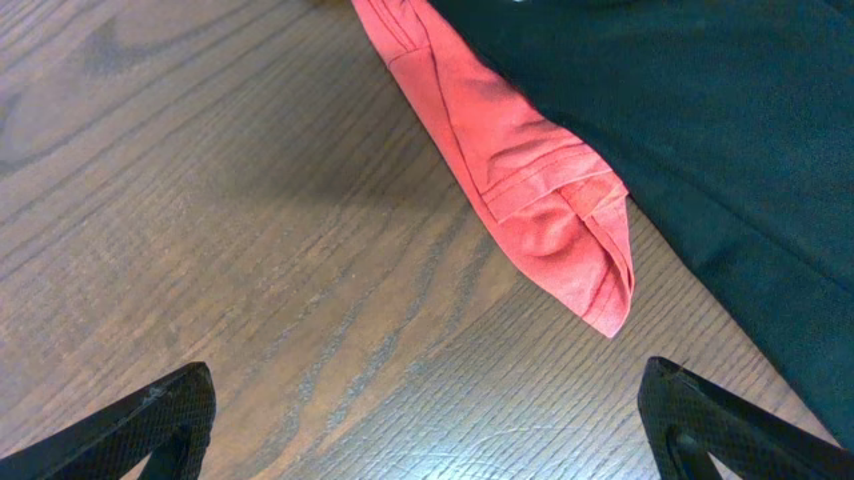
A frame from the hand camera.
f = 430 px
Q: What lateral and vertical jog brings the TCP onto the line toward the red cloth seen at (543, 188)? Answer in a sentence.
A: I'd say 58mm to the right and 5mm up.
Q: What lateral and vertical jog brings the TCP onto the line toward the black garment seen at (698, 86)? Answer in a sentence.
A: I'd say 144mm to the right and 50mm up.
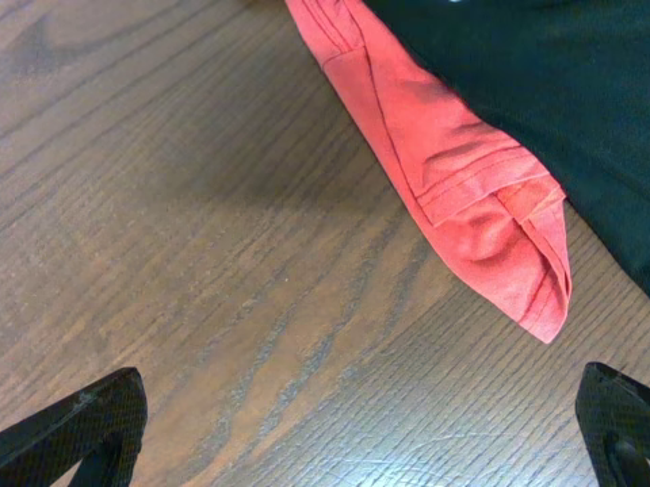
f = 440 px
Q: What lateral and vertical jog brings the TCP onto the line toward the black garment seen at (637, 87)? Answer in a sentence.
A: I'd say 144mm to the right and 50mm up.
Q: What lateral and vertical jog brings the TCP onto the line toward the coral-red garment seen at (480, 194)? Answer in a sentence.
A: I'd say 58mm to the right and 4mm up.
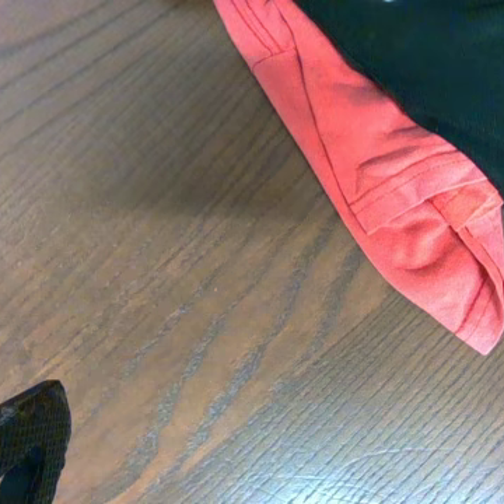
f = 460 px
Q: What lateral and vertical jog brings the TCP onto the line toward the coral-red garment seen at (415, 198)? Answer in a sentence.
A: I'd say 58mm to the right and 5mm up.
